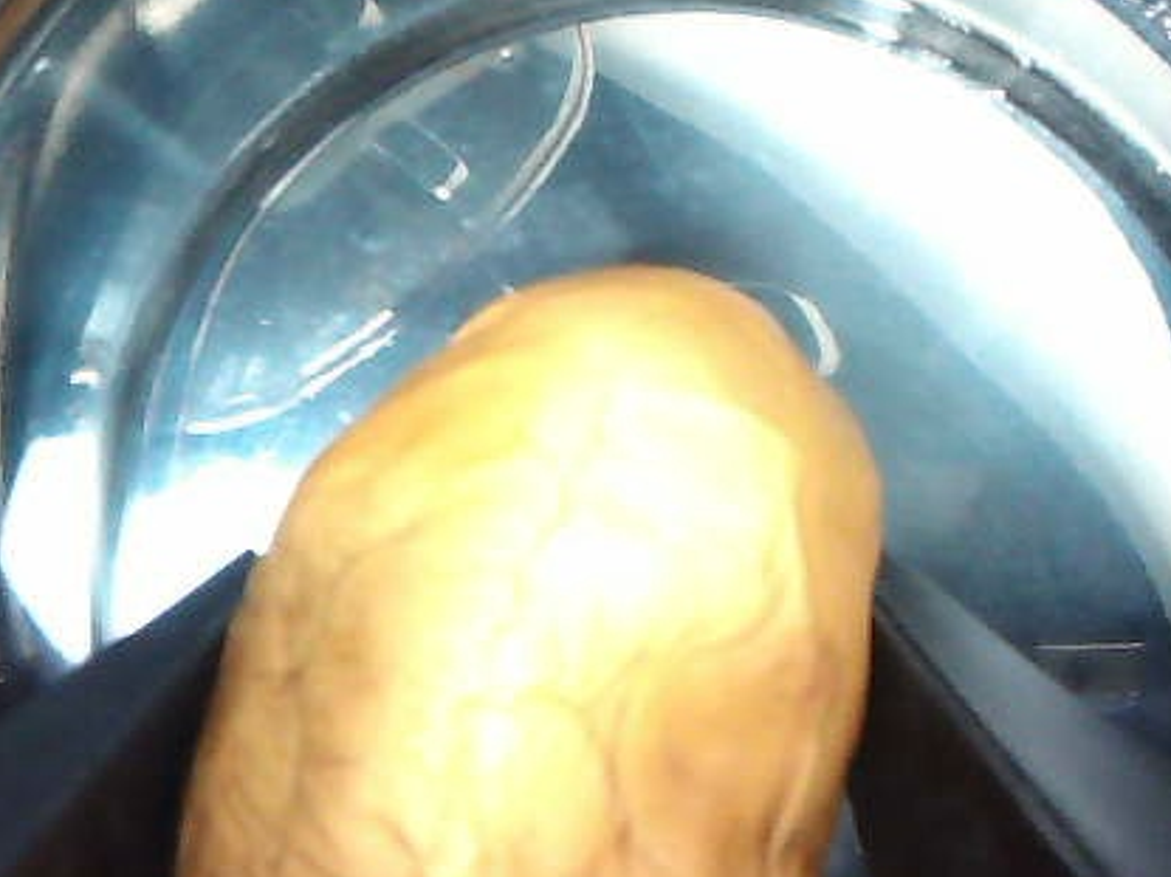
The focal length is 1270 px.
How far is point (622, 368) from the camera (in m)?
0.08
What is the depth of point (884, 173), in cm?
14.5
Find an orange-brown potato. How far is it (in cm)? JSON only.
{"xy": [557, 647], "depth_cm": 7.6}
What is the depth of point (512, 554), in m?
0.08
